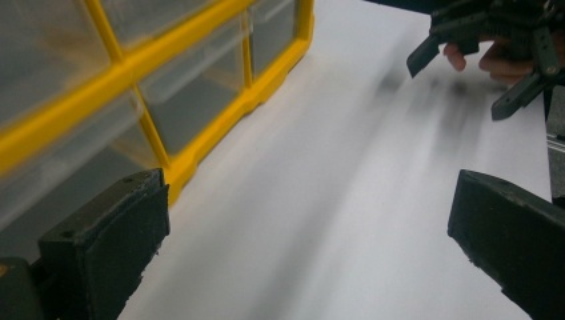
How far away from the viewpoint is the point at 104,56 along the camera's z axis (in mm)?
156

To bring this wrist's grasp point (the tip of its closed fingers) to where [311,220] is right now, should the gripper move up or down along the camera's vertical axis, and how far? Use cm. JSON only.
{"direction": "down", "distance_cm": 4.2}

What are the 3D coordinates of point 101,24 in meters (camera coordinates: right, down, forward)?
(-0.093, -0.070, 0.147)

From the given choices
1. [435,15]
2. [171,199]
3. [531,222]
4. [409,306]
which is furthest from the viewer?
[435,15]

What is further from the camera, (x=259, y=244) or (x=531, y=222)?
(x=259, y=244)

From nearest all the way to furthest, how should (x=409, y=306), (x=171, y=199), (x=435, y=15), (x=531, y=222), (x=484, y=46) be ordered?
(x=531, y=222)
(x=409, y=306)
(x=171, y=199)
(x=435, y=15)
(x=484, y=46)

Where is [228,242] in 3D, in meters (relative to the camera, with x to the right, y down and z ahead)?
(-0.042, 0.064, 0.225)

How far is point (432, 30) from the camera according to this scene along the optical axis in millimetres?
300

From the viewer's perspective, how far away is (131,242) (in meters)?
0.07

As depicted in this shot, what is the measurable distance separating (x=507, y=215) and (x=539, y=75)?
229mm

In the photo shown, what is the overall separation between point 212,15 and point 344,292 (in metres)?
0.22

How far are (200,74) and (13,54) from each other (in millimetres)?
116

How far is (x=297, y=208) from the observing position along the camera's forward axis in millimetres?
245

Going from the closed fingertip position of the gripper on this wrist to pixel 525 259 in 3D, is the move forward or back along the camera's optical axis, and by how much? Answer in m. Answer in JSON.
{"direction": "back", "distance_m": 0.047}

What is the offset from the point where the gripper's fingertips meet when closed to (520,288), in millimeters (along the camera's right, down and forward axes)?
(47, 23, -45)

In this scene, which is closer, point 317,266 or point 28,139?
point 28,139

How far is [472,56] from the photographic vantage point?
0.40m

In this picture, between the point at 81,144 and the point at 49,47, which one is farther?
the point at 81,144

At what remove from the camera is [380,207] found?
249 mm

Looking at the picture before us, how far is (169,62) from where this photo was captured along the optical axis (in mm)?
187

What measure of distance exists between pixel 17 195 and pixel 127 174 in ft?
0.22

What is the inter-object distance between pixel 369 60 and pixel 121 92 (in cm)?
31.9

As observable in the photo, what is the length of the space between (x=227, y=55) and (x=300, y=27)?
15.3cm

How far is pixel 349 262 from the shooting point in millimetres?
218

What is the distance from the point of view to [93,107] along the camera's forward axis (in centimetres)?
15.3

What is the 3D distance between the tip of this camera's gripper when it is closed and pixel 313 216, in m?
0.14

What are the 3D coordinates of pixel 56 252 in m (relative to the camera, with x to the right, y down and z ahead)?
(-0.042, 0.017, 0.054)
